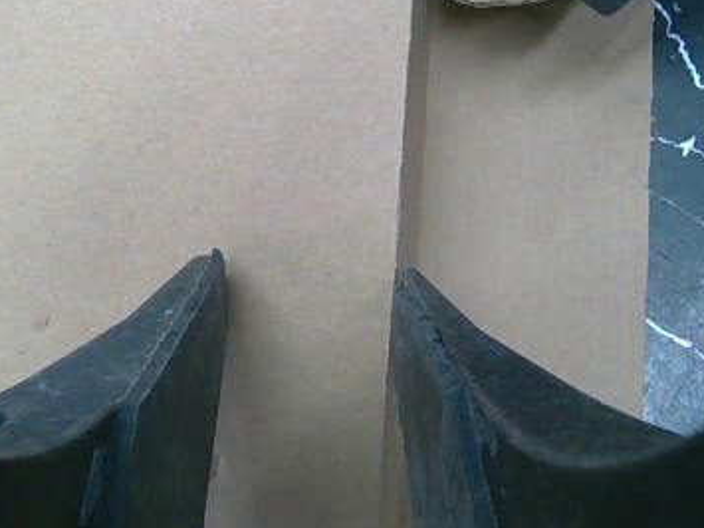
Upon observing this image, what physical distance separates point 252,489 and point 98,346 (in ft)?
0.186

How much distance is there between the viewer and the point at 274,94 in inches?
5.84

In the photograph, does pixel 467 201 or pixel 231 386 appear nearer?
pixel 231 386

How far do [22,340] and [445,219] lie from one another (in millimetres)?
106

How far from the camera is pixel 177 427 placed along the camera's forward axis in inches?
3.92

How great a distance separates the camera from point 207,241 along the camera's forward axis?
0.149 meters

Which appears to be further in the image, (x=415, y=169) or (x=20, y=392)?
(x=415, y=169)

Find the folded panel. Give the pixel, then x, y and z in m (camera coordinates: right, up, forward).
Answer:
(54, 64), at (-0.061, 0.041, 0.153)

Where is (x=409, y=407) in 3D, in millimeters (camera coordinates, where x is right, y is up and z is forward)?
(9, -22, 124)

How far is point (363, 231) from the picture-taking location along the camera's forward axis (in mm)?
146

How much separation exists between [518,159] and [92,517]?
0.521 ft

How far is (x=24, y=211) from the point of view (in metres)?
0.152

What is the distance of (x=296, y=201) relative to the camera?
0.147m

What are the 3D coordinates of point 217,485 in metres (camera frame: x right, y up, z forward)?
(-0.025, -0.041, 0.147)

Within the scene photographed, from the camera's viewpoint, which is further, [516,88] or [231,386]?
[516,88]

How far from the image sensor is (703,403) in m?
0.197

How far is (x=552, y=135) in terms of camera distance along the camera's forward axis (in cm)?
20.1

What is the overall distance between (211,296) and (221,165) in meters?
0.032
